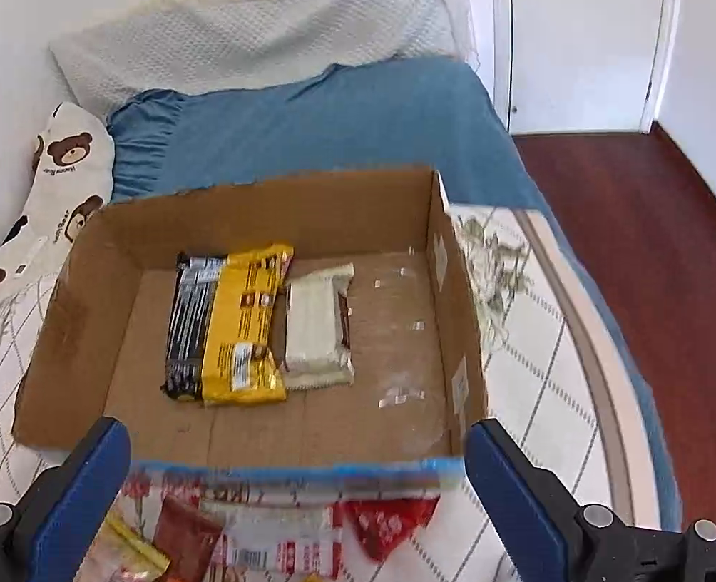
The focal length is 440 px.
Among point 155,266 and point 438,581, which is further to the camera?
point 155,266

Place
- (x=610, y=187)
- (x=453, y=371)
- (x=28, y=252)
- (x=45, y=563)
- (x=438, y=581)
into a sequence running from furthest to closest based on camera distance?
1. (x=610, y=187)
2. (x=28, y=252)
3. (x=453, y=371)
4. (x=438, y=581)
5. (x=45, y=563)

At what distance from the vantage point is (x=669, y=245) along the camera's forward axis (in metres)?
1.423

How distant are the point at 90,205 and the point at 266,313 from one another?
108.5 cm

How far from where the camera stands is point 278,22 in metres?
1.325

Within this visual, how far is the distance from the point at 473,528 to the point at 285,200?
0.323 metres

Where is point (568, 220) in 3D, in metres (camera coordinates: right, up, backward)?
(0.819, 0.269, -1.547)

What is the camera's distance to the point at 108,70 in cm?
136.9

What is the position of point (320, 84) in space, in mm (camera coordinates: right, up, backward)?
(-112, 718, -1409)

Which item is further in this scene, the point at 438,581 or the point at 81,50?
the point at 81,50

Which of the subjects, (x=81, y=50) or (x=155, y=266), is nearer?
(x=155, y=266)

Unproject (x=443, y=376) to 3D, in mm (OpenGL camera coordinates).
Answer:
(73, -71, -362)

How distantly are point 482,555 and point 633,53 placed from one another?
2.143 metres

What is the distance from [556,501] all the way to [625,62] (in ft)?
7.233

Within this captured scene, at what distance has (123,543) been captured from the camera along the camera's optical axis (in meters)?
0.297

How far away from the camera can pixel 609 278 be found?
1.374 meters

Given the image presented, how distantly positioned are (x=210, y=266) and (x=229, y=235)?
1.45 inches

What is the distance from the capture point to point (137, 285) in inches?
17.32

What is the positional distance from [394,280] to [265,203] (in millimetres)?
143

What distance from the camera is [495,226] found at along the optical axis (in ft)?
1.550

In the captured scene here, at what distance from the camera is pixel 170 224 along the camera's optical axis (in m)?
0.410

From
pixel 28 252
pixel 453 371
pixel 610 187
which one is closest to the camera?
pixel 453 371

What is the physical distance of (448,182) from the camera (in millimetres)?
1015
